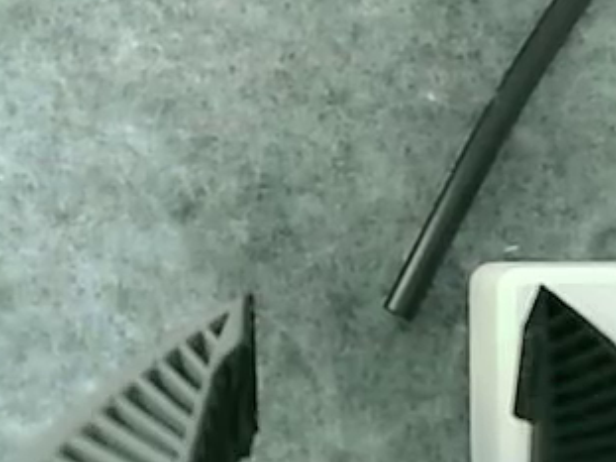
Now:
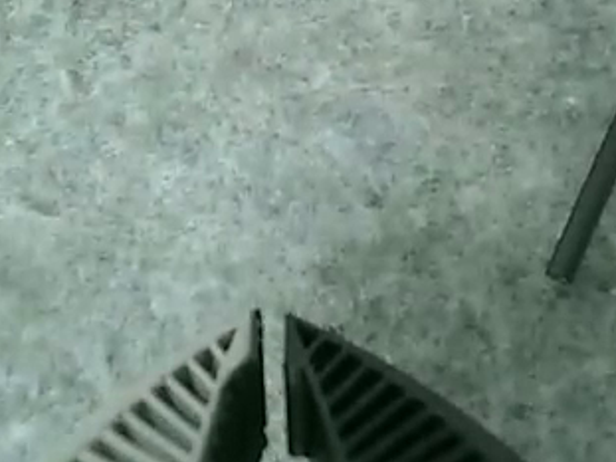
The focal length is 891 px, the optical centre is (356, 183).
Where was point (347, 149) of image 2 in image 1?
[156, 143]
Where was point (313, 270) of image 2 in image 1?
[110, 293]
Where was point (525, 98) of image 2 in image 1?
[378, 86]
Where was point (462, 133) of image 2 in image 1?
[298, 128]
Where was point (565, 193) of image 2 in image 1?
[416, 207]
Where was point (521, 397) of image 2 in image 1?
[347, 445]
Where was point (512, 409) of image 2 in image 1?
[335, 458]
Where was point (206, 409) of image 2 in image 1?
on the gripper
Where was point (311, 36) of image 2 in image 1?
out of view
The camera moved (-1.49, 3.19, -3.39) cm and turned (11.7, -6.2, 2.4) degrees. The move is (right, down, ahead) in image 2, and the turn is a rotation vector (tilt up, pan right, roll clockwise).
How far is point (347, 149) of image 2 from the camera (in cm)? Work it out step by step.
In image 1: (156, 143)
Lens distortion: small
Without the rotation = (156, 143) rotated by (-11.7, 6.2, -2.4) degrees = (256, 332)
Parallax in y = 332 - 149 = 183 px
Pixels from centre = 332 - 183 = 149 px
Depth = (focal length · move down - pixels from centre · move ahead) / parallax = (891 · 3.19 - 149 · (-3.39)) / 183 = (2842.29 - (-505.11)) / 183 = 3347.4 / 183 = 18.3 cm
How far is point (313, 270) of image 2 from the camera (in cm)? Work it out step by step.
In image 1: (110, 293)
Lens distortion: small
Without the rotation = (110, 293) rotated by (-11.7, 6.2, -2.4) degrees = (211, 489)
Parallax in y = 489 - 270 = 219 px
Pixels from centre = 489 - 183 = 306 px
Depth = (focal length · move down - pixels from centre · move ahead) / parallax = (891 · 3.19 - 306 · (-3.39)) / 219 = (2842.29 - (-1037.34)) / 219 = 3879.63 / 219 = 17.7 cm
